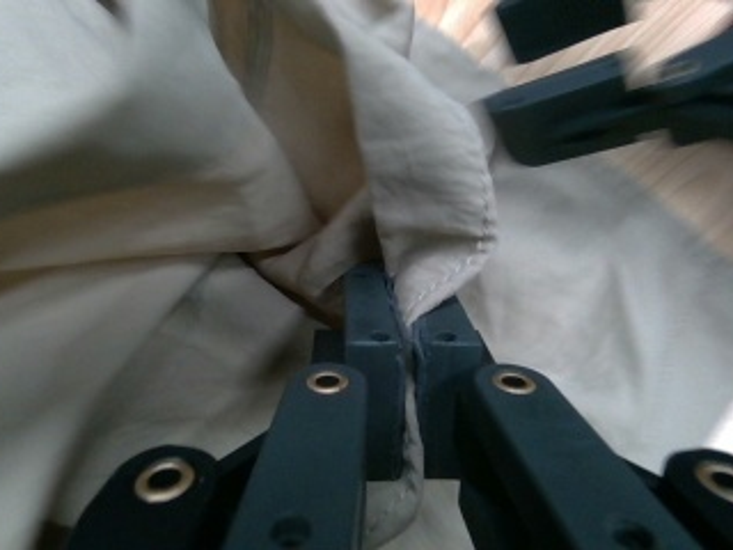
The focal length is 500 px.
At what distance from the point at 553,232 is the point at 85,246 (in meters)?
0.144

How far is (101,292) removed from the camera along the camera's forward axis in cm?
12.7

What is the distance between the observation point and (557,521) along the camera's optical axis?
0.164 feet

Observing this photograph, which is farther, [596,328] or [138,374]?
[596,328]

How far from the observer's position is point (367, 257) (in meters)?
0.132

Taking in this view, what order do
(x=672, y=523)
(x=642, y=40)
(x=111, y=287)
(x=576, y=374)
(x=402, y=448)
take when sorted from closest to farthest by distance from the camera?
1. (x=672, y=523)
2. (x=402, y=448)
3. (x=111, y=287)
4. (x=576, y=374)
5. (x=642, y=40)

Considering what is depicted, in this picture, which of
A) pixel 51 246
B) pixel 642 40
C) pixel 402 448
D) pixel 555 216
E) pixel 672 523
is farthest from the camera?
pixel 642 40

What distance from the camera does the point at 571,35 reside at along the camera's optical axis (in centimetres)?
16.6

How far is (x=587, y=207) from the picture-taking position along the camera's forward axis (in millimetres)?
176

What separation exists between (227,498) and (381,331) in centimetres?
3.6

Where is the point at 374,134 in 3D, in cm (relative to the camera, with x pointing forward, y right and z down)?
(10.0, 0.1, -2.8)

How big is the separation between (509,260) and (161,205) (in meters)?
0.111

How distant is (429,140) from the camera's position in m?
0.098

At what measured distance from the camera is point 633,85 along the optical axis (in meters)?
0.121

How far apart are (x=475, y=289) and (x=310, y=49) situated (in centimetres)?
9.2

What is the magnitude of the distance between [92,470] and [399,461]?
8.0 cm

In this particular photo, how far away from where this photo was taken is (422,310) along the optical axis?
3.72 inches

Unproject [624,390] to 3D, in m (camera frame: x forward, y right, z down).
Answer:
(0.144, 0.073, 0.033)

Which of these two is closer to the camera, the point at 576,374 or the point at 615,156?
the point at 576,374

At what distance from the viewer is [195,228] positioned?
0.444 feet

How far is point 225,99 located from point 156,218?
0.035 m

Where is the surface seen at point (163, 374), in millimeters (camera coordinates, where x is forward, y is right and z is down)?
(134, -56, 27)

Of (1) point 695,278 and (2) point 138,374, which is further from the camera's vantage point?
(1) point 695,278
